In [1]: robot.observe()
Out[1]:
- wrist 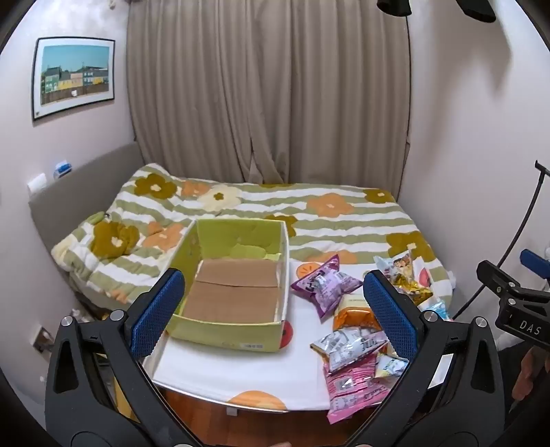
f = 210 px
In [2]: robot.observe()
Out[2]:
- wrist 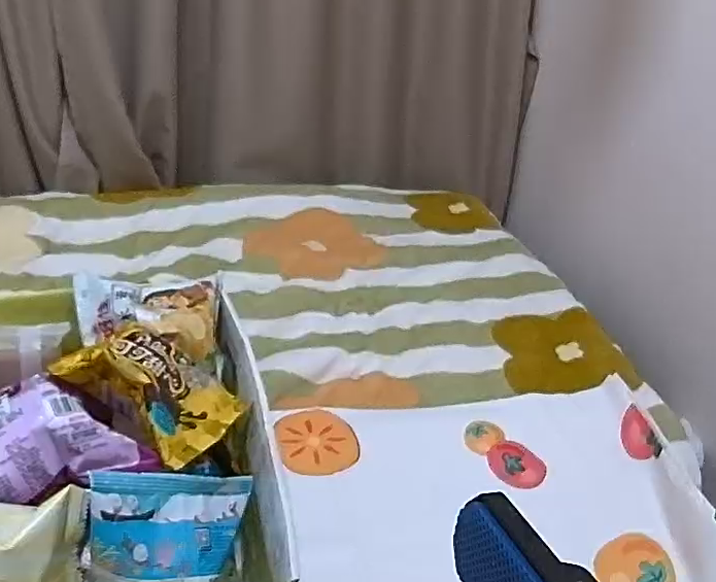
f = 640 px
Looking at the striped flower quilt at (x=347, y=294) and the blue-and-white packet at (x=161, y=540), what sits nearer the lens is the blue-and-white packet.
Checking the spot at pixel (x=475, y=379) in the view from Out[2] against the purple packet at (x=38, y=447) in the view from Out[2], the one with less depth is the purple packet at (x=38, y=447) in the view from Out[2].
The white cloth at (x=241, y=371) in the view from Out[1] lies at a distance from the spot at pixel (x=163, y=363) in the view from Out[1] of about 6.6 inches.
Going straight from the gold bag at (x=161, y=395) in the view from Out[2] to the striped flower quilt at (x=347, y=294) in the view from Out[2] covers 30.9 inches.
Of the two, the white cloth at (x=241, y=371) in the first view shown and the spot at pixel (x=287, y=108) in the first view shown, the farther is the spot at pixel (x=287, y=108) in the first view shown.
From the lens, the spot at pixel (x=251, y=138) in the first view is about 51.1 inches away.
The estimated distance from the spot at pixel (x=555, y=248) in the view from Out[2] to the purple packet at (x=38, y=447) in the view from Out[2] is 51.9 inches.
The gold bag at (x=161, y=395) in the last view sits 14.3 inches from the camera.
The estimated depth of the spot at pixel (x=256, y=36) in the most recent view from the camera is 51.0 inches.
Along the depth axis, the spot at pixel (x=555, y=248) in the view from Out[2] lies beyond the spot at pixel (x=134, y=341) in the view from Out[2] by 42.1 inches.
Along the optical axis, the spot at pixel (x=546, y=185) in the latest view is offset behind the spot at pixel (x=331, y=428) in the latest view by 36.4 inches.
